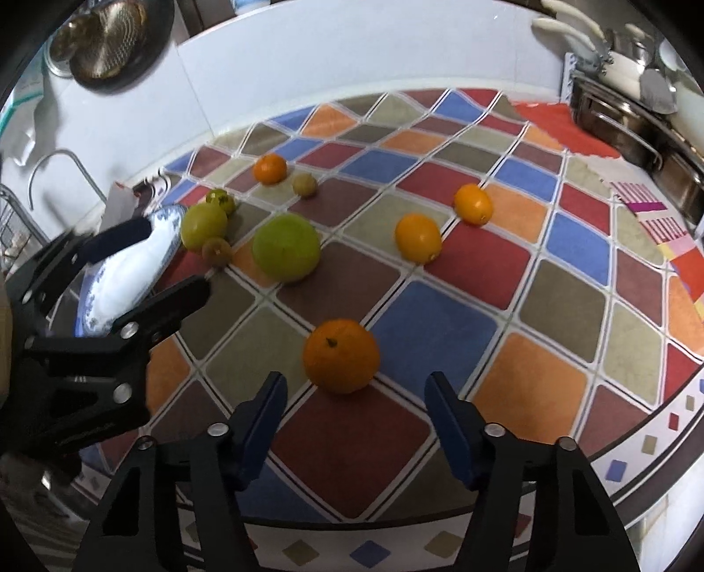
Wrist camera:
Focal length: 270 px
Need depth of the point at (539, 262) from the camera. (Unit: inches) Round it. 7
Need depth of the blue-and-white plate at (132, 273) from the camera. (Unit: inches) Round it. 10
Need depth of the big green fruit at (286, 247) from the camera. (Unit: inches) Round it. 7
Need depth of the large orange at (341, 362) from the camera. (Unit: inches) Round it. 5
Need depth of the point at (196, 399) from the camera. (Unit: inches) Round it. 6
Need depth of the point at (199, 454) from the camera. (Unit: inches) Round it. 2
